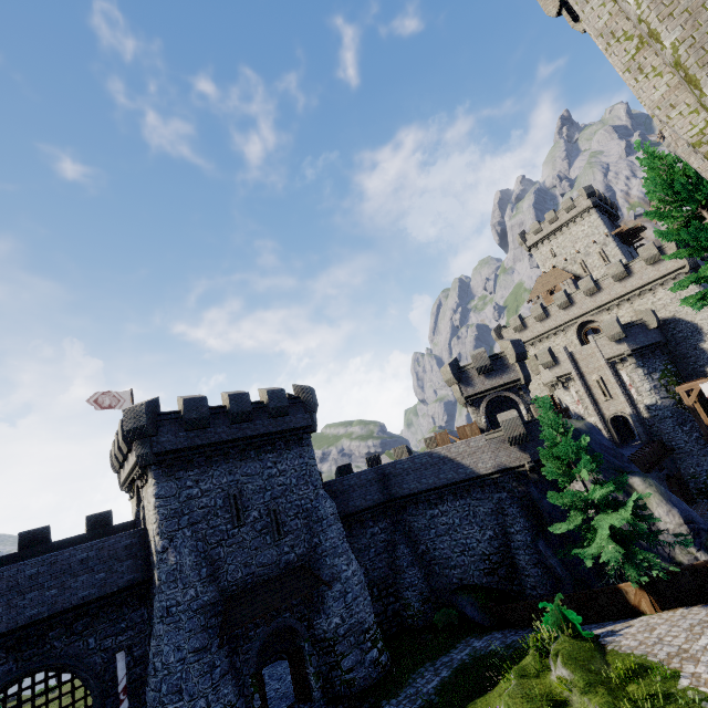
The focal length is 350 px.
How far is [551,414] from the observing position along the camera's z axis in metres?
20.1

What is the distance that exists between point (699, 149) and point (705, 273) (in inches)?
377

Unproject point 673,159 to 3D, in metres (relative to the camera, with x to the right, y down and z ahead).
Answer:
(14.22, -8.65, 15.77)

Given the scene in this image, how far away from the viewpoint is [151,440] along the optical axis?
1866 centimetres

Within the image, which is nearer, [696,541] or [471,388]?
[696,541]

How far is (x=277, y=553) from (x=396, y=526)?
10.1m

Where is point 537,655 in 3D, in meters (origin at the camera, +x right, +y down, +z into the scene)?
(6.25, 10.30, 12.09)

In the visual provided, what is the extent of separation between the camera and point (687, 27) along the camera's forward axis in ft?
24.9

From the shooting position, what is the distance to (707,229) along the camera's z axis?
14.1 meters

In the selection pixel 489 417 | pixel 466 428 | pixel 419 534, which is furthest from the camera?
pixel 489 417

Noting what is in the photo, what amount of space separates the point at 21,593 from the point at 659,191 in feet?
112

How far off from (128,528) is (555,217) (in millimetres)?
62738

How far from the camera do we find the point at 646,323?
34312 millimetres

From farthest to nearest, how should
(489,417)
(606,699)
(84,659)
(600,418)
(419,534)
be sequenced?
1. (600,418)
2. (489,417)
3. (419,534)
4. (84,659)
5. (606,699)

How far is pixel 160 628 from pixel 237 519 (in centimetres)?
543

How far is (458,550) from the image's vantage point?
25.0 m

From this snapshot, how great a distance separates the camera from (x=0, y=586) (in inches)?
626

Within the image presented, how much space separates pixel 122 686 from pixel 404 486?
18.7 meters

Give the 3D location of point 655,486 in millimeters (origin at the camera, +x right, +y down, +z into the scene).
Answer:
(18867, 8274, 22156)

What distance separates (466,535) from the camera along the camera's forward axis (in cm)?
2497

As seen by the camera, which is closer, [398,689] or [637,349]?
[398,689]

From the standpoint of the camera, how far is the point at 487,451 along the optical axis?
24953 mm

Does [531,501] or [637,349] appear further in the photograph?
[637,349]
